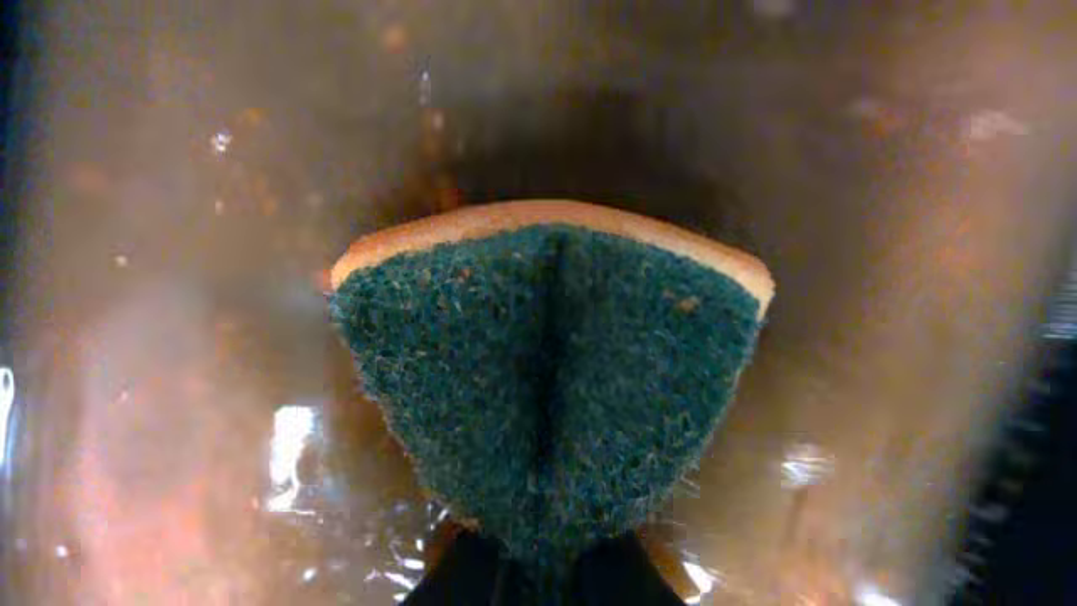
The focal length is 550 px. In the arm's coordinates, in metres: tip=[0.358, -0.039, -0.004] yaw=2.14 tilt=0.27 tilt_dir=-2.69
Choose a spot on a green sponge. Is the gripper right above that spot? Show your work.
Green sponge: at (578, 426)
Going straight down, the gripper lands at: (538, 496)
Error right in the picture ≈ 0.004 m
Error up in the picture ≈ 0.023 m
Picture right, in the arm's axes = (cos(yaw), sin(yaw)) = (cos(2.14), sin(2.14)) = (-0.539, 0.842)
Picture up, in the arm's axes = (-sin(yaw), cos(yaw)) = (-0.842, -0.539)
Move = error right × picture right + error up × picture up = 0.004 × (-0.539, 0.842) + 0.023 × (-0.842, -0.539) = (-0.022, -0.009) m
Goal = tip + move = (0.358, -0.039) + (-0.022, -0.009) = (0.336, -0.048) m
Length of the move = √((-0.022)² + (-0.009)²) = 0.024 m
Lined up (within 0.02 m)? 0.024 ≥ 0.02, so no
